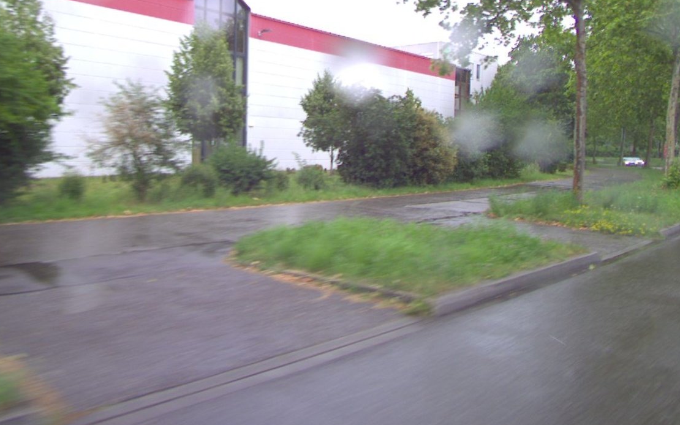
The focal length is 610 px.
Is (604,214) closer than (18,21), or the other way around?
(604,214)

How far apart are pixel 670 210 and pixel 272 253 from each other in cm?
1136

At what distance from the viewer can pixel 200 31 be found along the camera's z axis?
81.8 feet

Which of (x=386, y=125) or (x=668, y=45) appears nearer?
(x=386, y=125)

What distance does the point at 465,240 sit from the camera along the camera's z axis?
379 inches

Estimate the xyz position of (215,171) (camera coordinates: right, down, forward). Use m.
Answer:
(-3.27, -1.02, 15.82)

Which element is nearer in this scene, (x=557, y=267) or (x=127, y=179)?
(x=557, y=267)

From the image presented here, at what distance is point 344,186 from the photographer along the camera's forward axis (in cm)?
1921

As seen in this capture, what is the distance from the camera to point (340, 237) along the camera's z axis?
27.4 feet

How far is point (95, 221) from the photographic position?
11164 millimetres

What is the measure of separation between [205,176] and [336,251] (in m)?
8.50

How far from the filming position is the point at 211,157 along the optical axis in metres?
16.3

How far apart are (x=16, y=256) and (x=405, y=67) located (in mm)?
43155

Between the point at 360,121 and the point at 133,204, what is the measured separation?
995cm

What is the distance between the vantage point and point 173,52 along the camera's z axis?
2950cm

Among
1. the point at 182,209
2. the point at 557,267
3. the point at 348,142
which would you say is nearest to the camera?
the point at 557,267

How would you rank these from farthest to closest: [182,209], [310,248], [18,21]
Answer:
[18,21], [182,209], [310,248]

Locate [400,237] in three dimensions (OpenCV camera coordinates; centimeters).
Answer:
(83, 32, 878)

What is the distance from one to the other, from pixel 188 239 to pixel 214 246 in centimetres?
74

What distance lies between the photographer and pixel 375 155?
21.1 meters

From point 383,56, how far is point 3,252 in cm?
4010

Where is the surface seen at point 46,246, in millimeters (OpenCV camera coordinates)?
(-4255, 501, 8444)

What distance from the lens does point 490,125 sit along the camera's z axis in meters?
29.0
